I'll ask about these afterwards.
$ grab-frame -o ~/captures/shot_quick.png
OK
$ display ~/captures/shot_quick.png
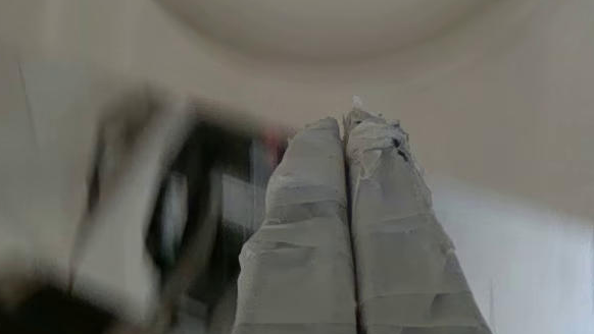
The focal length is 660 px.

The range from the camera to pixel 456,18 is 0.25 m.
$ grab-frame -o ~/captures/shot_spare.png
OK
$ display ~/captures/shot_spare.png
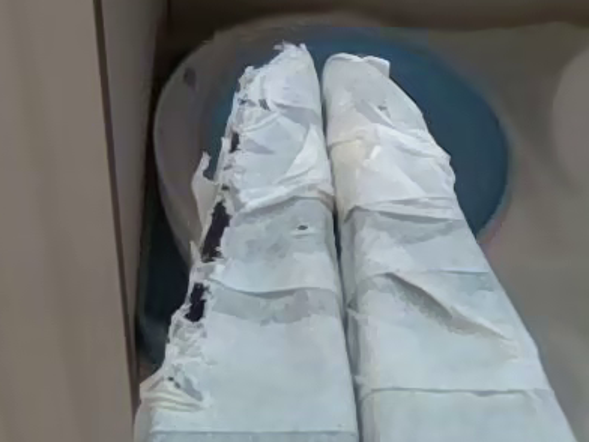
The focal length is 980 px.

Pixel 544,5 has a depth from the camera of 0.79 m.
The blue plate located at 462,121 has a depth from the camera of 0.64 m.
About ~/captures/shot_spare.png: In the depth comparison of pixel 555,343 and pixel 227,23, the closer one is pixel 555,343.
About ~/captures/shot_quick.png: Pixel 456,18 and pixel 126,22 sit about 0.14 m from each other.
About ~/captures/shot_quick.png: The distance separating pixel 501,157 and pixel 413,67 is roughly 0.05 m.
